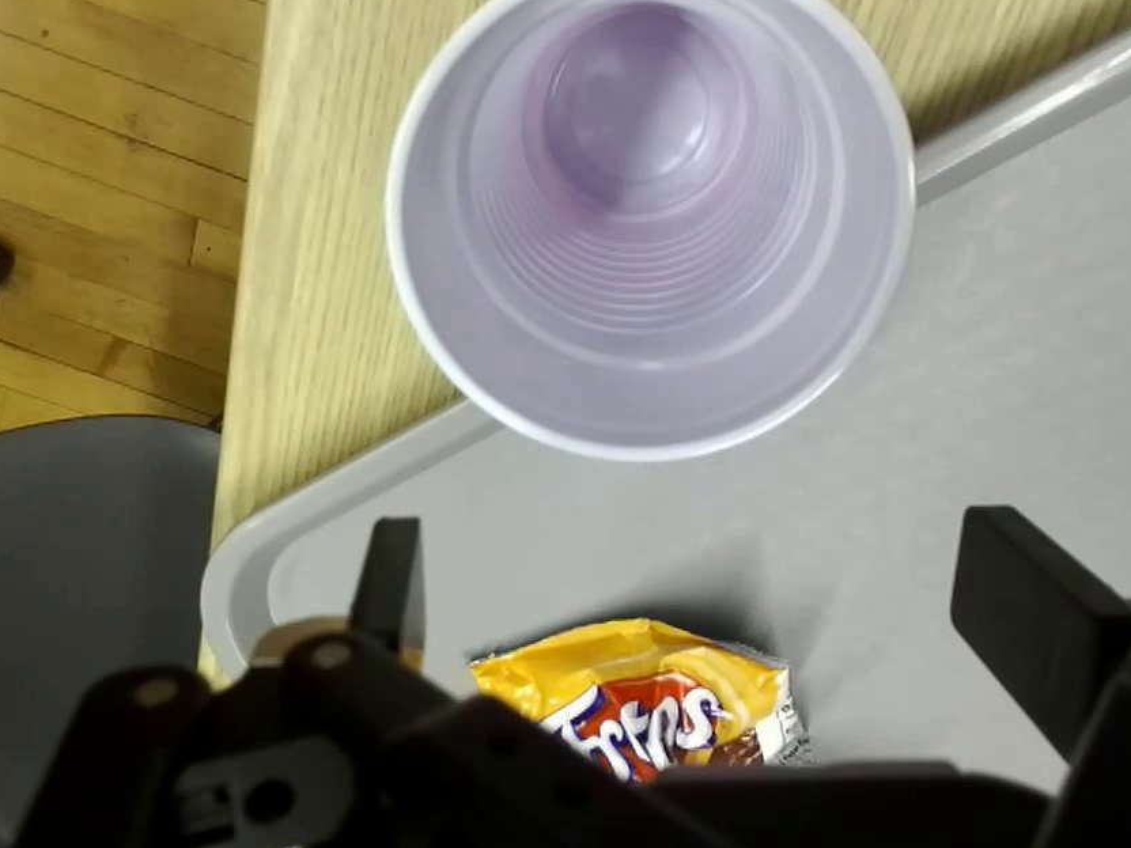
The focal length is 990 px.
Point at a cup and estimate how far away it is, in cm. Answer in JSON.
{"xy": [645, 302], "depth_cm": 24.1}
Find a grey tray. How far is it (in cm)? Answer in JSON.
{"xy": [1052, 343], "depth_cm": 29.3}
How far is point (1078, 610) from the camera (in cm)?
12.3
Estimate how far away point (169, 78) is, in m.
1.012
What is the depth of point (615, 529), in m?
0.341
